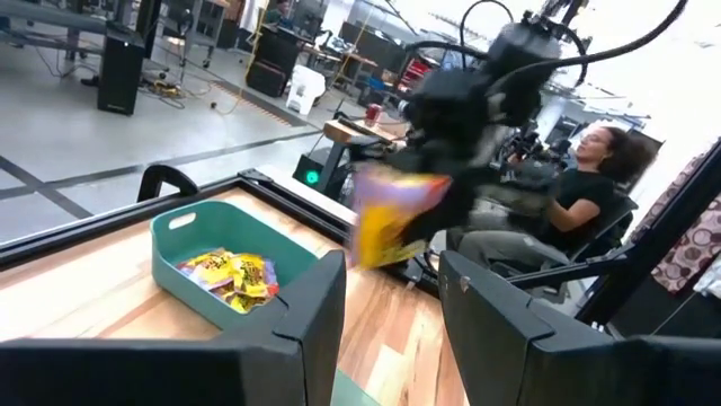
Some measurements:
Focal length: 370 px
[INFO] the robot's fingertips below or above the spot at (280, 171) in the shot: below
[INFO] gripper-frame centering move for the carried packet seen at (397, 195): 1.3 centimetres right / 2.6 centimetres down
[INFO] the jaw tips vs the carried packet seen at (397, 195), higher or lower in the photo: lower
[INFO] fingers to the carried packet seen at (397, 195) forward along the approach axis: 14.8 centimetres
